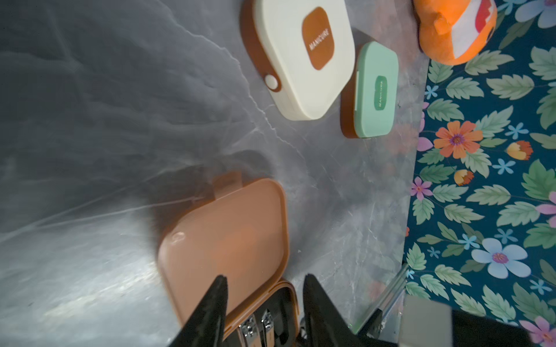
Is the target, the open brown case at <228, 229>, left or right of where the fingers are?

left

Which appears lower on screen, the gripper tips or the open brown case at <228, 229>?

the gripper tips

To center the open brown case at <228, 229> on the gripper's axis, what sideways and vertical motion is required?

1.3 inches to the left; 0.9 inches down

